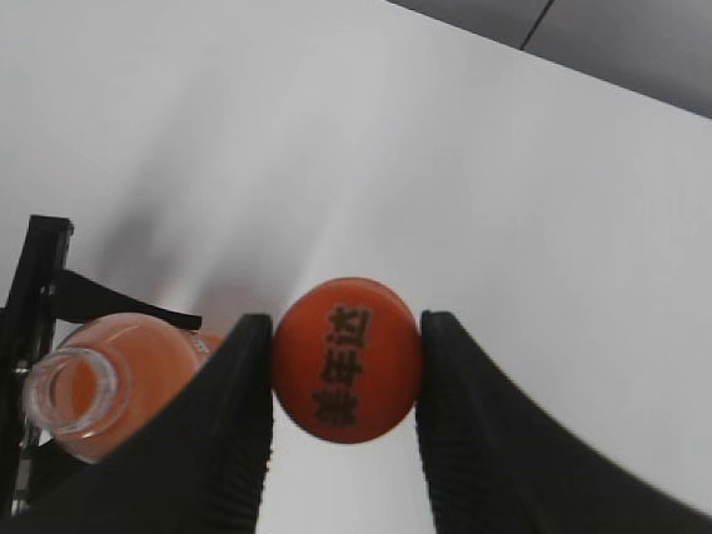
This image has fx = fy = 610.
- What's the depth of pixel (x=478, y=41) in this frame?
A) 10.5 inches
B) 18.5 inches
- B
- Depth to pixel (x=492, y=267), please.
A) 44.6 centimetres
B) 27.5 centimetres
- A
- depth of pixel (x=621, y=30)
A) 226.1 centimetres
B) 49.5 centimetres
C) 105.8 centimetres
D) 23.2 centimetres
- B
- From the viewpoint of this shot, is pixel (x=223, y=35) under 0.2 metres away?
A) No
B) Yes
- A
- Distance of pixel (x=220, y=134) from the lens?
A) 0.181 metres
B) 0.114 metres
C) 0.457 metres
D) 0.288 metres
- C
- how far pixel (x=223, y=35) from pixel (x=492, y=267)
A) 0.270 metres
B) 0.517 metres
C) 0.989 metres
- A
